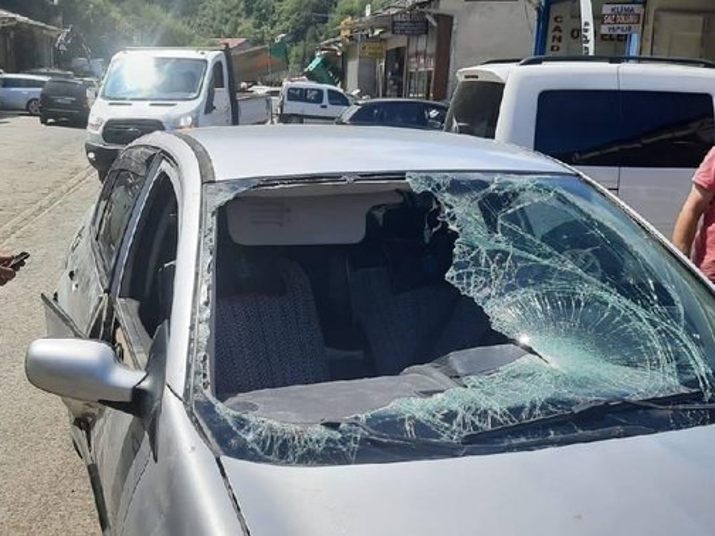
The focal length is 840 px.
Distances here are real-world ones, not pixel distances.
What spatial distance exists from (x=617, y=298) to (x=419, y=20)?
2508 cm

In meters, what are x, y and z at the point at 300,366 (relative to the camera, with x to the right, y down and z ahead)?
(-0.17, 0.30, 2.53)

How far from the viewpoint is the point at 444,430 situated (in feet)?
6.32

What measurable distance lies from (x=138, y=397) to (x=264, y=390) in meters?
0.36

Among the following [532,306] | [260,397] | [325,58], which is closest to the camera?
[260,397]

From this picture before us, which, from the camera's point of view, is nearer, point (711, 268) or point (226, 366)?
point (226, 366)

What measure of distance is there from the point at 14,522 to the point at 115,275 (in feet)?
4.12

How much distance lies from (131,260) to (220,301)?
0.49 m

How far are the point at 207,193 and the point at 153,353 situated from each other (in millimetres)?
506

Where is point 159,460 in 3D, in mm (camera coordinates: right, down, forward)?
(-433, 420, 1824)

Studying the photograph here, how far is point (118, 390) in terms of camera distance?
199cm

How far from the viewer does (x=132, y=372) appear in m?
2.07

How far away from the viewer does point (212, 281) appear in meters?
2.16

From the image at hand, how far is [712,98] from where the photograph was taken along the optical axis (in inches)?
250

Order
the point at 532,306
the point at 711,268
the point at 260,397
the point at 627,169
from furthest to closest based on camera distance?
the point at 627,169, the point at 711,268, the point at 532,306, the point at 260,397

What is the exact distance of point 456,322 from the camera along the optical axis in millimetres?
2757

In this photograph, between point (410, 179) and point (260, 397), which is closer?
point (260, 397)

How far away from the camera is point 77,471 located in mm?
3754

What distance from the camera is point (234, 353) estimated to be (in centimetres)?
238

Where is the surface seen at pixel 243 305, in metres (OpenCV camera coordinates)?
(-0.35, 0.11, 2.55)

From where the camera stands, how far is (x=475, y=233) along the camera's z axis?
269 centimetres

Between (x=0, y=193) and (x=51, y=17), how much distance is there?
162 ft

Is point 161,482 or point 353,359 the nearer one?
point 161,482
